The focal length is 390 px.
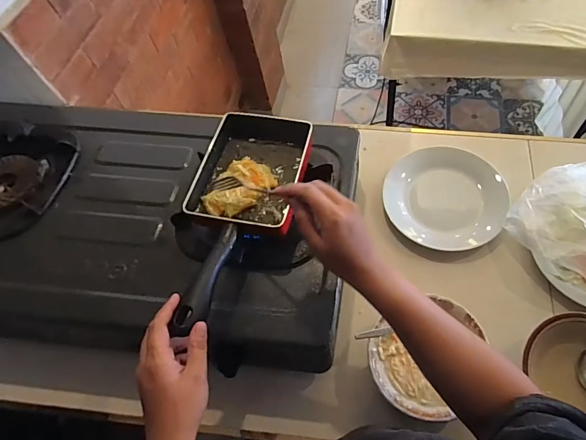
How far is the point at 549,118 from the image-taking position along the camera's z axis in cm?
171.2

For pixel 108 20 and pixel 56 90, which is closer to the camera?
pixel 56 90

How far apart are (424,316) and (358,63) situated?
7.088 feet

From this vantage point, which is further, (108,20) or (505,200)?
(108,20)

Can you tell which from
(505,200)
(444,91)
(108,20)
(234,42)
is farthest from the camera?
(444,91)

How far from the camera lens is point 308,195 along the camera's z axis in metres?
0.39

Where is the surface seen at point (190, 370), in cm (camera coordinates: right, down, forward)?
(-9.6, 14.8, 39.7)

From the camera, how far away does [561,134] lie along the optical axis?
1.62 meters

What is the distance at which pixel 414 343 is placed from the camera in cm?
40.1

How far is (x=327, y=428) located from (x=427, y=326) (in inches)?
9.54

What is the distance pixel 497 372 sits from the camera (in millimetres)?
361

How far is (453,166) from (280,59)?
1.52m

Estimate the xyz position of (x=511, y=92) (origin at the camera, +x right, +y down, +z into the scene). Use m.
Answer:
(1.215, -0.704, 1.985)

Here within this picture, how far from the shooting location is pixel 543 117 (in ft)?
5.82

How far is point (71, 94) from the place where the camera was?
0.98m

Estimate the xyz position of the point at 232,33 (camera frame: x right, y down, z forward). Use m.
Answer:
(-0.229, -0.772, 1.683)

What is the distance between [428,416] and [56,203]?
2.046 ft

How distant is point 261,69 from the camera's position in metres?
1.83

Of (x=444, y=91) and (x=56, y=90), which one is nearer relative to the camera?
(x=56, y=90)

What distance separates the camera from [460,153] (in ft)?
2.31

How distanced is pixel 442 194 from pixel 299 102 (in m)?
1.83

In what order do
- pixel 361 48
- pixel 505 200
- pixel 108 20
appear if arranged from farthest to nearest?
pixel 361 48 > pixel 108 20 > pixel 505 200

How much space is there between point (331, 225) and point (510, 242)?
40.8cm
